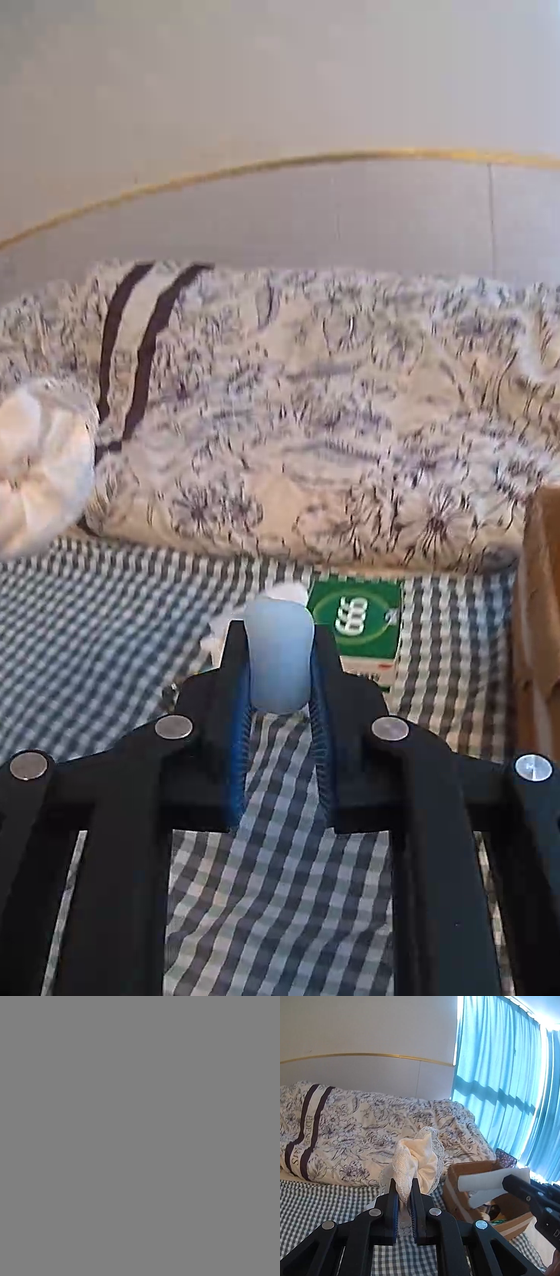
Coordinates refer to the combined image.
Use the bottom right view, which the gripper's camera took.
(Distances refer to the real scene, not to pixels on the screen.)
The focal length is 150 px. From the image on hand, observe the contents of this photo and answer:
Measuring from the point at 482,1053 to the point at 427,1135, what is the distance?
1649 millimetres

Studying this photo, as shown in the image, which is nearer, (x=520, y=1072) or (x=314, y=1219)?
(x=314, y=1219)

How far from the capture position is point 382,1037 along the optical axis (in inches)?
41.71

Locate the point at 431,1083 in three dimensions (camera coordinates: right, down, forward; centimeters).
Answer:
(11.1, -46.8, 131.0)

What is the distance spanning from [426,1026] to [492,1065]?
823 millimetres

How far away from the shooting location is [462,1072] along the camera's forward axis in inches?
55.31

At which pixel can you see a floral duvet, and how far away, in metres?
(350,1133), 0.713 metres

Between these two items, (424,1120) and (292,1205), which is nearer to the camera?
(292,1205)

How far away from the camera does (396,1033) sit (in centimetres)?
107.1

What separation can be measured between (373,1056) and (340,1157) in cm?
92.4

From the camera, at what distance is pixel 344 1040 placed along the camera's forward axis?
980 millimetres

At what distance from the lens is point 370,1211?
74 millimetres

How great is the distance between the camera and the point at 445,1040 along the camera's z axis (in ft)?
3.869

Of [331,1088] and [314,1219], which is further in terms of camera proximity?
[331,1088]

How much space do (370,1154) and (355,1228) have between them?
575 mm

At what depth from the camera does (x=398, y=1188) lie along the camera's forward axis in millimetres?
99

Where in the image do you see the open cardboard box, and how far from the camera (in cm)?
(451,1190), 45.2 cm

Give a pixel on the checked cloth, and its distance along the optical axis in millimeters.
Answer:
(298, 1210), 349 millimeters

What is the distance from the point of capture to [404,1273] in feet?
0.847

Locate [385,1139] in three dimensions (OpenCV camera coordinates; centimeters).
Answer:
(-16.5, 1.4, 70.5)
